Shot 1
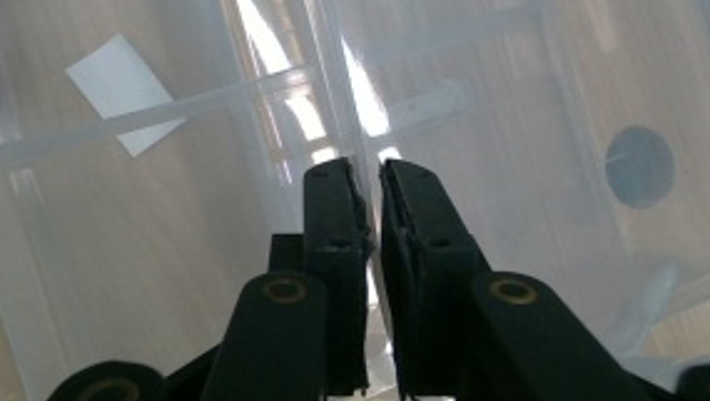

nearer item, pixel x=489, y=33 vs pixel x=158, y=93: pixel x=158, y=93
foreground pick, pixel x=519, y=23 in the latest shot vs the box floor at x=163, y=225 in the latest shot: the box floor at x=163, y=225 in the latest shot
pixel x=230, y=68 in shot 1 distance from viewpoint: 26.3 cm
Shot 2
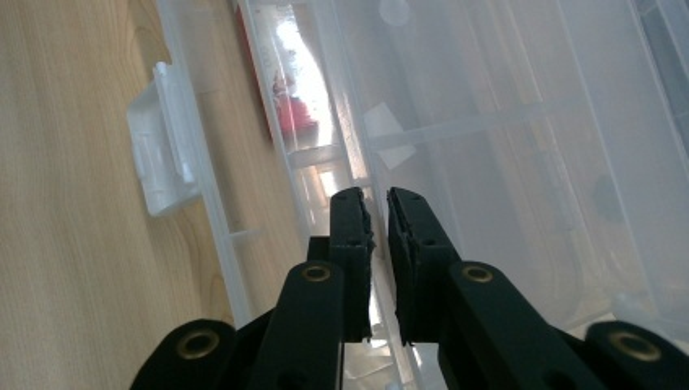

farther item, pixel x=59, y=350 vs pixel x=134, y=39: pixel x=134, y=39
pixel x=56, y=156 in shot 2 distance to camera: 23.9 cm
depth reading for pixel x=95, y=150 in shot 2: 24.5 cm
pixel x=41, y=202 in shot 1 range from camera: 24.3 cm
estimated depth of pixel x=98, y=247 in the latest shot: 23.5 cm
